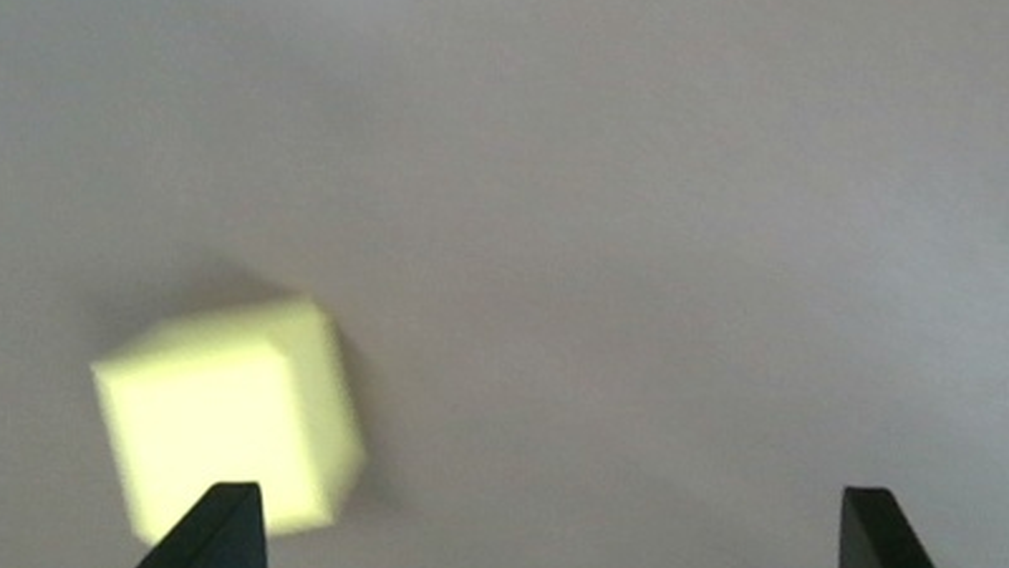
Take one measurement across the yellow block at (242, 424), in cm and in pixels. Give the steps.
Real size ≈ 9.0 cm
Endpoints: (114, 457), (351, 398)
Apparent size = √((351 - 114)² + (457 - 398)²) = 244 px
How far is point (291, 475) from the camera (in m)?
0.333
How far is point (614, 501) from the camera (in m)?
0.401
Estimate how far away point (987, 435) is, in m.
0.407
